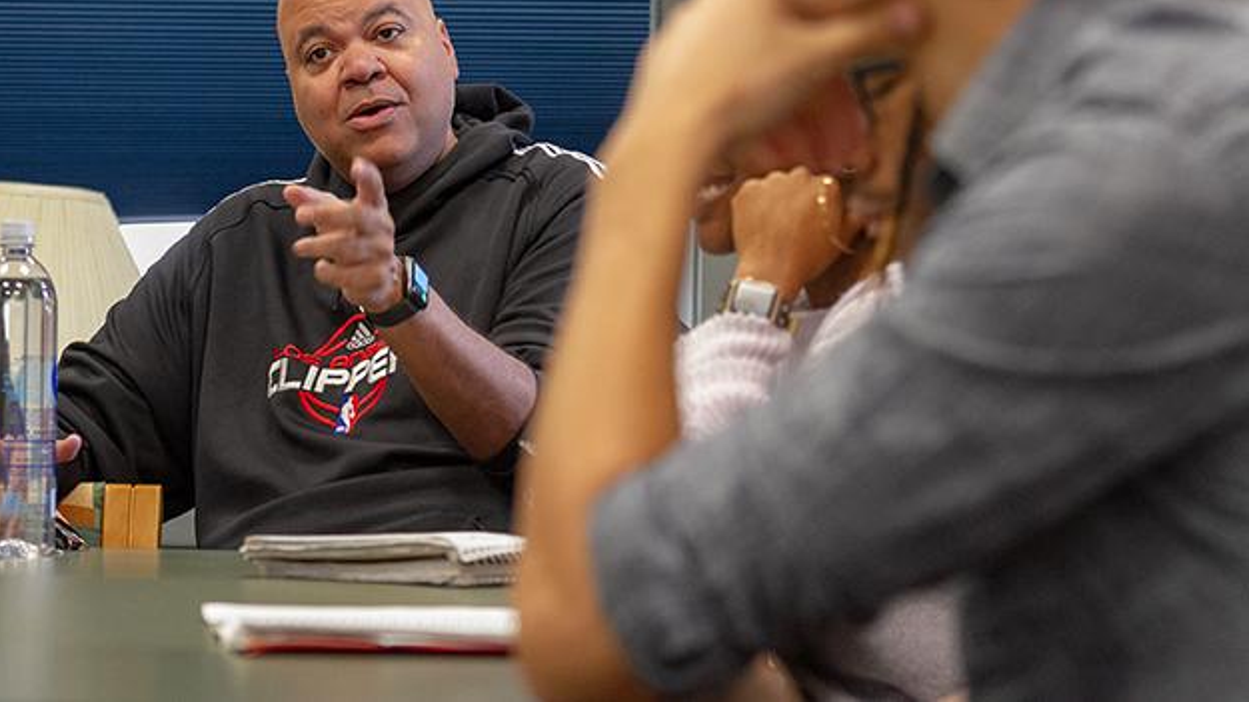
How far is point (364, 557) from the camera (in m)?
3.317
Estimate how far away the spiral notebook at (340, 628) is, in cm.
296.6
